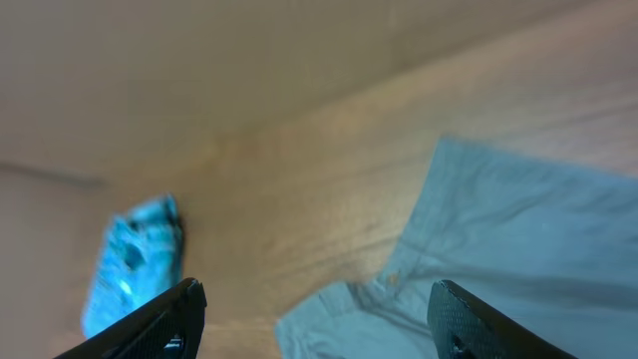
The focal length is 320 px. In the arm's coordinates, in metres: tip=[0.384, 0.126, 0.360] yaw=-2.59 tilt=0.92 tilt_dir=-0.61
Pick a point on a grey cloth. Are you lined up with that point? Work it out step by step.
Grey cloth: pixel (521, 229)
Going straight down, the gripper lands at: (455, 308)
Offset right in the picture ≈ 0.088 m
Offset up in the picture ≈ 0.088 m
Picture right, in the arm's axes = (cos(yaw), sin(yaw)) = (cos(-2.59), sin(-2.59)) = (-0.852, -0.524)
Picture up, in the arm's axes = (-sin(yaw), cos(yaw)) = (0.524, -0.852)
Move = offset right × picture right + offset up × picture up = 0.088 × (-0.852, -0.524) + 0.088 × (0.524, -0.852) = (-0.029, -0.121) m
Goal = tip + move = (0.384, 0.126) + (-0.029, -0.121) = (0.355, 0.005) m
Length of the move = √((-0.029)² + (-0.121)²) = 0.124 m
Lined up (within 0.02 m)? 0.124 ≥ 0.02, so no
